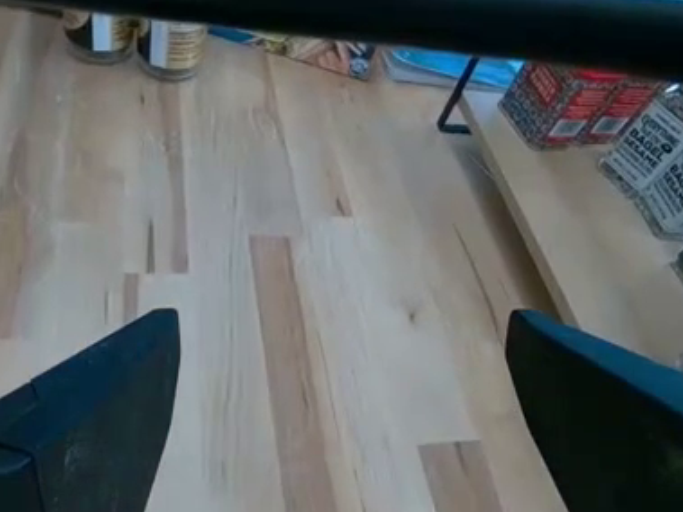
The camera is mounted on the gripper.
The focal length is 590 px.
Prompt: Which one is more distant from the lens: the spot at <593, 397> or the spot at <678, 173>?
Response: the spot at <678, 173>

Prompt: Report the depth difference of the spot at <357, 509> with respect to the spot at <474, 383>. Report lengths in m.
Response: about -0.075 m

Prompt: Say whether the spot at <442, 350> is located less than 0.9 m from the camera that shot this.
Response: yep

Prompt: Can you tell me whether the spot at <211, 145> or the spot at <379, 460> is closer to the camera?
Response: the spot at <379, 460>

